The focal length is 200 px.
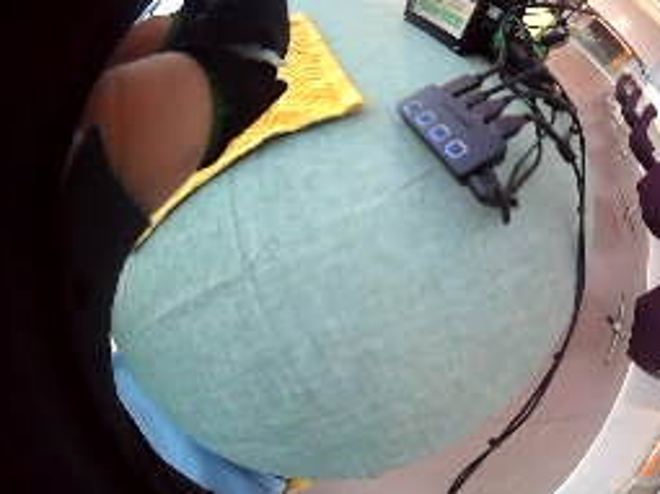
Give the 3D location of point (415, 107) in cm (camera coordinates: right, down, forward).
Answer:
(6.0, -10.6, 11.6)

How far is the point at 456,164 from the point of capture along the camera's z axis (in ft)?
0.306

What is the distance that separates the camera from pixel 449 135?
9.8 cm

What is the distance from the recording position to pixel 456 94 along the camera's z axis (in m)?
0.103

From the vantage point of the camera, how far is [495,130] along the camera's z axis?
81 mm

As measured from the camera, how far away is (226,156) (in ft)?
0.486

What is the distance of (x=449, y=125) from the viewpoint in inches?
3.87

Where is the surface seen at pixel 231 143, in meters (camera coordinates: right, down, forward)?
(-0.089, -0.087, 0.150)

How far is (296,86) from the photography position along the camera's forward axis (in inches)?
6.01

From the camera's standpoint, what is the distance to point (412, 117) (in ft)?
0.380

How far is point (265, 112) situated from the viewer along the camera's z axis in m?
0.150

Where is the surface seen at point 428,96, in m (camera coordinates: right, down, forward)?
(0.070, -0.115, 0.110)
